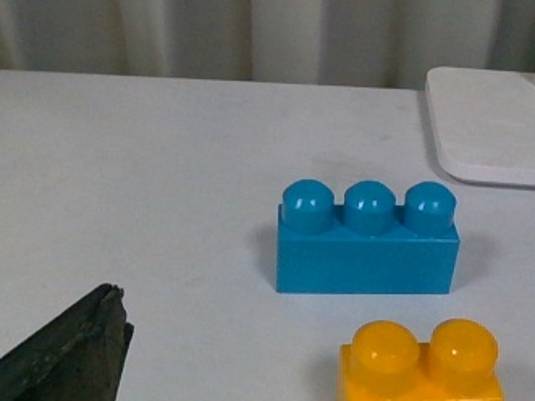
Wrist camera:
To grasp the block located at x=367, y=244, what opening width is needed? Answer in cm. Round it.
Around 6 centimetres across.
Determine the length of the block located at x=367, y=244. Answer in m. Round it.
Around 0.09 metres long.
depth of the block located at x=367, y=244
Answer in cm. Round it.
Maybe 33 centimetres.
